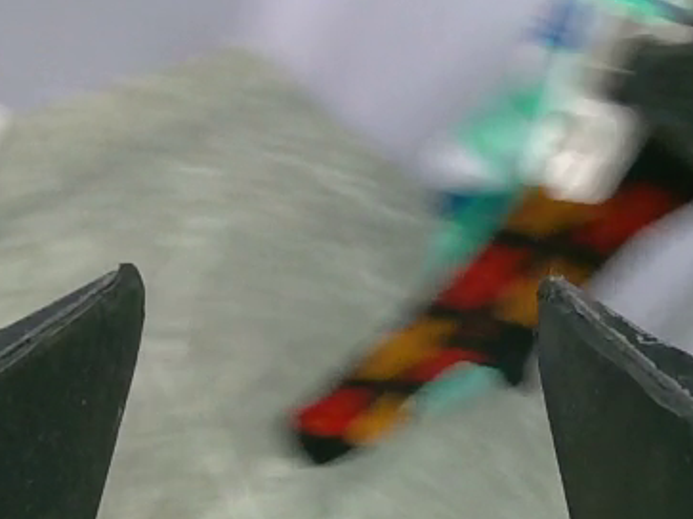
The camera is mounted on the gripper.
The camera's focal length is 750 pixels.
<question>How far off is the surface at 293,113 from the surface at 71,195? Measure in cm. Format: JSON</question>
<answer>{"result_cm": 28.9}</answer>
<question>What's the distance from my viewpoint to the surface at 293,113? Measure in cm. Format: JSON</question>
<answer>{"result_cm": 84.9}</answer>
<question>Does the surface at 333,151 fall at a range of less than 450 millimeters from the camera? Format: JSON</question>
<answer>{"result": false}</answer>
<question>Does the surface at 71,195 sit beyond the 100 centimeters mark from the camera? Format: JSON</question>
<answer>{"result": false}</answer>
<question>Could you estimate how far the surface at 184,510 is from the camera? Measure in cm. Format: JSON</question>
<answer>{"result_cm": 51.4}</answer>
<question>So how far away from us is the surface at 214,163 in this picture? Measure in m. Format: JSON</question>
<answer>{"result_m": 0.747}</answer>
